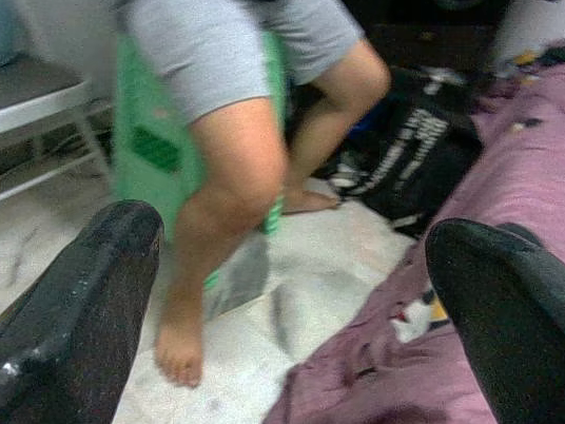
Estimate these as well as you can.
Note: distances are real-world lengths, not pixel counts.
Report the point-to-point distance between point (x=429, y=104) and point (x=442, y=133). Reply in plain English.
approx 90 mm
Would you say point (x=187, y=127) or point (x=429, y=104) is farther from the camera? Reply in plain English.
Looks like point (x=429, y=104).
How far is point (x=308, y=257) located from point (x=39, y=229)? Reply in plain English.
I get 677 mm.
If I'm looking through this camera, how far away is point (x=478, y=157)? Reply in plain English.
I'd say 1122 mm.
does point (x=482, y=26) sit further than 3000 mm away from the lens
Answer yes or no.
No.
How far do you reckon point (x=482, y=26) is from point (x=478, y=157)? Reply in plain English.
I get 318 mm.
